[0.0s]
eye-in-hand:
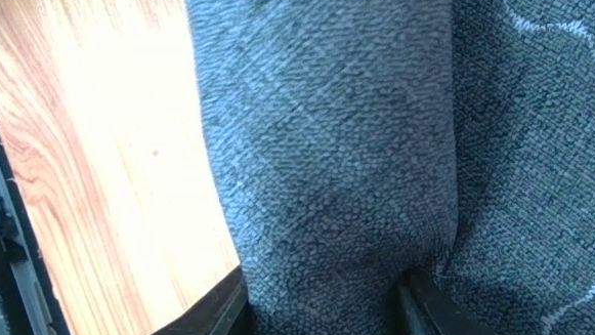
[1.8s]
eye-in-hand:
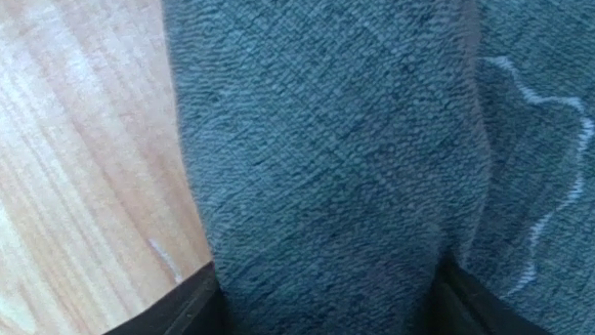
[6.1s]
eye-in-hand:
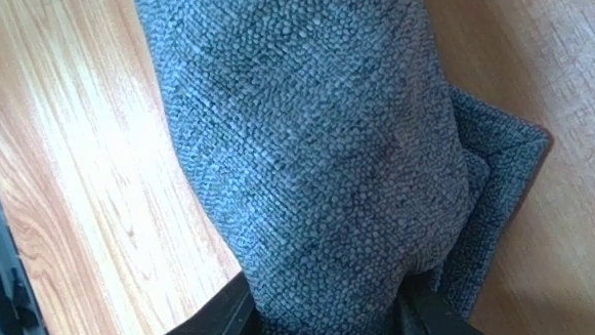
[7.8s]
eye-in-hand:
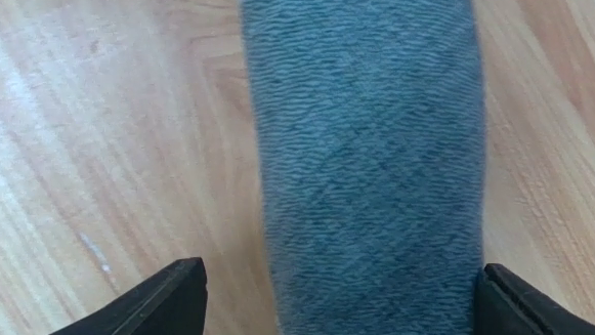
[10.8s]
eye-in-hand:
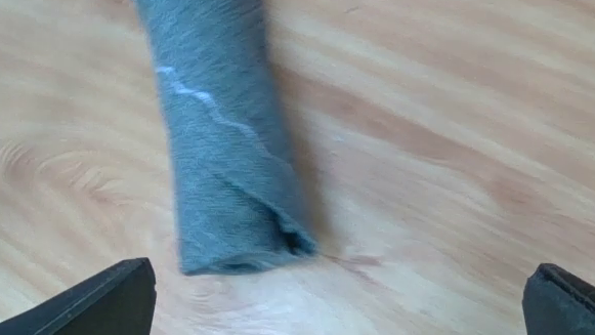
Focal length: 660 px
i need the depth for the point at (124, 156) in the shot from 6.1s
22.5 cm
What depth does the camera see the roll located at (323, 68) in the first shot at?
11.6 cm
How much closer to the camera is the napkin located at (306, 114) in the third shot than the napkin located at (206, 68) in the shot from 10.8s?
20.6 cm
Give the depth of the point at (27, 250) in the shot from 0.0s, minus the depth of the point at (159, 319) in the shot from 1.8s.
16.1 cm
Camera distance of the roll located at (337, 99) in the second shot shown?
11.3 cm
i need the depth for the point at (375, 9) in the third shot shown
10.9 cm
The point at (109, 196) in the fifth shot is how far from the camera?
34.1 cm
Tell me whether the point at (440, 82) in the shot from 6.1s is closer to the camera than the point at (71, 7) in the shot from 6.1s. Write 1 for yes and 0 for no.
1
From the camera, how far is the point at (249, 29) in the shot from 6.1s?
10.6 cm
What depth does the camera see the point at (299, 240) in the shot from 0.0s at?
11.9 cm
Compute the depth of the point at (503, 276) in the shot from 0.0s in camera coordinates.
13.2 cm
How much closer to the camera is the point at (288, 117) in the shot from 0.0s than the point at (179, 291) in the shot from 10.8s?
20.2 cm
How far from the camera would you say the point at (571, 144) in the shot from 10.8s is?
28.7 cm
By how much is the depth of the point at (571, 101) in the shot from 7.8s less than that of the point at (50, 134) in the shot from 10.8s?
16.0 cm
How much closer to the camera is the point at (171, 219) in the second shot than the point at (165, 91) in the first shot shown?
4.7 cm
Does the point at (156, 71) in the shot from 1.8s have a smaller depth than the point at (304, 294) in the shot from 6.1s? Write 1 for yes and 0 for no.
0
